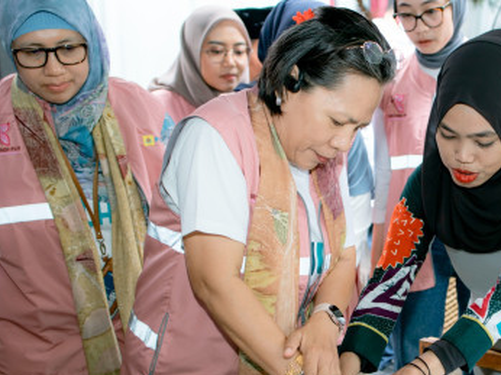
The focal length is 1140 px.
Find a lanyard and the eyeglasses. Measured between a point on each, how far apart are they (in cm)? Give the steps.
Lanyard: at (94, 215), depth ≈ 215.6 cm
Eyeglasses: at (44, 55), depth ≈ 207.4 cm
Gap in the image plane ≈ 29.6 cm
Depth gap = 215.6 - 207.4 = 8.2 cm
Distance = sqrt(gap in the image plane^2 + depth gap^2) = sqrt(29.6^2 + 8.2^2) = 30.7 cm
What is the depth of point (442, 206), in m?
2.245
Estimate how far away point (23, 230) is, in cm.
208.3
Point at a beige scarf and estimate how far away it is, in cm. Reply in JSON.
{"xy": [86, 248], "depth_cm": 210.0}
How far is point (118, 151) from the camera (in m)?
2.156
